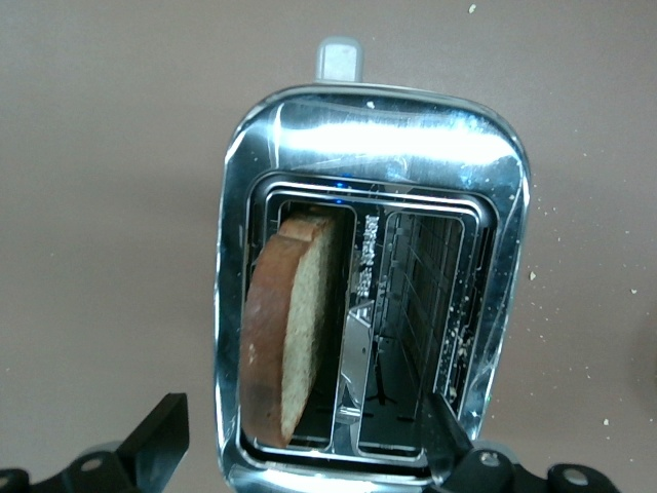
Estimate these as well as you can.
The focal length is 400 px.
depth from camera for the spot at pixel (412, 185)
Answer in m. It's 0.182 m away.
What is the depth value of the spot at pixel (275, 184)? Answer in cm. 18.4 cm, roughly.
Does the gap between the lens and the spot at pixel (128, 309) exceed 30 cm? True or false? true
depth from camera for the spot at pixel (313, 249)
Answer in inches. Somewhere near 7.2 in.
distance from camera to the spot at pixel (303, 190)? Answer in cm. I'd estimate 18.4 cm.
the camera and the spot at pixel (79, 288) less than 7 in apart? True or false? false
